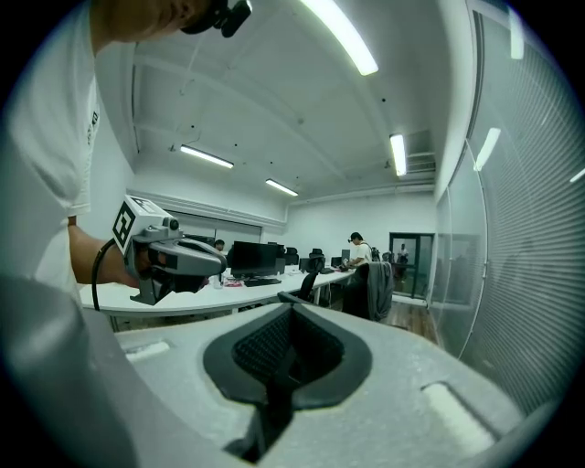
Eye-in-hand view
Q: Camera distance of the point at (x=333, y=153)? In feet, please.
A: About 11.0 feet.
Q: dist the point at (x=420, y=266) to the point at (x=263, y=296)? In feet, please.
A: About 14.4 feet.
Q: how far away is the point at (x=420, y=266) from the camera in this shot
In feet, please.
A: About 10.2 feet.
Q: What depth would a depth sensor at the camera report for the point at (x=263, y=296)? In feet, please.
A: About 4.1 feet.
Q: what depth is the point at (x=225, y=115) at
In feet, please.
A: About 7.2 feet.
